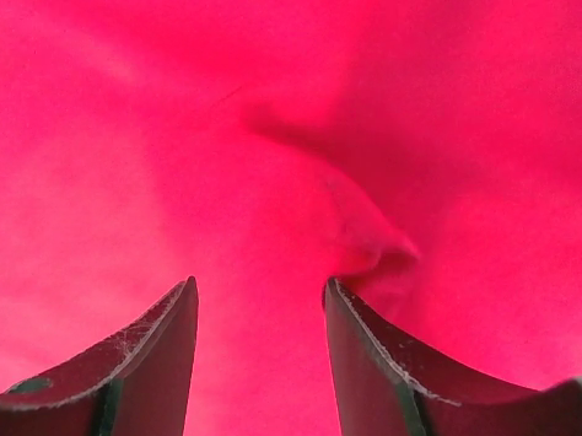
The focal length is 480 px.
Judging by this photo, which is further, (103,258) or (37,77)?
(103,258)

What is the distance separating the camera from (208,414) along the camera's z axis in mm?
223

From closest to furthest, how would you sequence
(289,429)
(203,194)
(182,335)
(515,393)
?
(515,393), (182,335), (203,194), (289,429)

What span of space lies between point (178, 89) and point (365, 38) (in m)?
0.06

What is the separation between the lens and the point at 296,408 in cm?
21.4

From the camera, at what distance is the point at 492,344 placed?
0.18 metres

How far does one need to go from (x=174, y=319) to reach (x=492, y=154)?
107mm

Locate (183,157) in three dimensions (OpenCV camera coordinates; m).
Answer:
(-0.037, -0.021, 0.165)

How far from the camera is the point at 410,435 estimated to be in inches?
2.48

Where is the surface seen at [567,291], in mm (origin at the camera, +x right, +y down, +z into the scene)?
(96, 26, 170)

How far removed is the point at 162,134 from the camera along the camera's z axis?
6.37 inches

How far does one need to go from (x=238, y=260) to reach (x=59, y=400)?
0.401 ft

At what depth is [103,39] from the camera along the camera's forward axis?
0.485 ft

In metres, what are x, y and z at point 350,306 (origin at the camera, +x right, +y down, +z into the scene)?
(0.014, 0.022, 0.119)

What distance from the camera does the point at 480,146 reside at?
0.15 m

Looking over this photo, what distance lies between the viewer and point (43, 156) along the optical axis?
172mm

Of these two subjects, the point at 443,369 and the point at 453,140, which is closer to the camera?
the point at 443,369

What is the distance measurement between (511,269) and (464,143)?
5.0cm

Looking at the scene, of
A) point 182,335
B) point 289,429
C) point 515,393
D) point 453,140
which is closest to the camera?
point 515,393

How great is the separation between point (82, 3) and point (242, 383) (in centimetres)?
16.1

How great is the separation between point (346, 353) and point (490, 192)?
79 millimetres

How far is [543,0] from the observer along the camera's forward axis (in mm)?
128

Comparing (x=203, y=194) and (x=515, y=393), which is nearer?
(x=515, y=393)
